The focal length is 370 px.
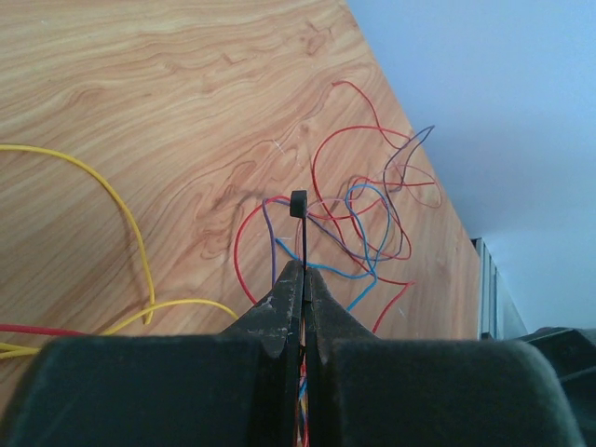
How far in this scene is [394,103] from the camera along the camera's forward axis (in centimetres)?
50.4

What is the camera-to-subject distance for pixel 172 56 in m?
0.215

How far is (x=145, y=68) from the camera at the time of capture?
0.198 meters

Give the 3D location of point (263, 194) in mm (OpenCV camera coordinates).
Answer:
(-27, -22, 243)

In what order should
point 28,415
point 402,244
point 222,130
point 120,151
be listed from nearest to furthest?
point 28,415
point 120,151
point 222,130
point 402,244

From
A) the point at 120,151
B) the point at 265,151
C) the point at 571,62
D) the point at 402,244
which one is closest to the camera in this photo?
the point at 120,151

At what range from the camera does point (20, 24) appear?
0.154 metres

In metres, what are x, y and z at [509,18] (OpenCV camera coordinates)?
(0.274, -0.277, 0.477)

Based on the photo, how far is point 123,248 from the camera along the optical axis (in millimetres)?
161

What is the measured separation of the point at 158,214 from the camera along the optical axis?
17.9 cm

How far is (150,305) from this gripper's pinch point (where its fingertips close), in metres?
0.072

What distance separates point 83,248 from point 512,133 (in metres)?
0.598

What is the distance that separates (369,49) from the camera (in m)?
0.492

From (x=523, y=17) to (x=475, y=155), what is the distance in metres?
0.198

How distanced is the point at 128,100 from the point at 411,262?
0.312 meters

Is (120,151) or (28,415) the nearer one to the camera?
(28,415)

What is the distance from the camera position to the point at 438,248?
47.3 centimetres

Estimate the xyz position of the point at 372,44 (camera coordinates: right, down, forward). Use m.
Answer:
(0.103, -0.277, 0.547)

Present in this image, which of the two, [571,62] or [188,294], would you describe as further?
[571,62]

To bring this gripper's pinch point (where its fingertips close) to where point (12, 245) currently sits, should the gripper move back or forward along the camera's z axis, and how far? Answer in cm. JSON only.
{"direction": "back", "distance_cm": 1.9}

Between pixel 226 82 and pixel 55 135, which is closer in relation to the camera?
pixel 55 135

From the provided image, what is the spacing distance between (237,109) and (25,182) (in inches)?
5.51

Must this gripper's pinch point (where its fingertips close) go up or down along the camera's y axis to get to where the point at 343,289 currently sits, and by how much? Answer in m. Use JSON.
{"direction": "down", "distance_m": 0.030}

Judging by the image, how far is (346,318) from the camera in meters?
0.090

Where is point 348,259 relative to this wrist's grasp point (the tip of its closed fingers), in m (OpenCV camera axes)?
(0.038, 0.008, 0.151)

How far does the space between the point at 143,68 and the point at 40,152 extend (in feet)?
0.257

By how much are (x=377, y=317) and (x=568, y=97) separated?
447 mm
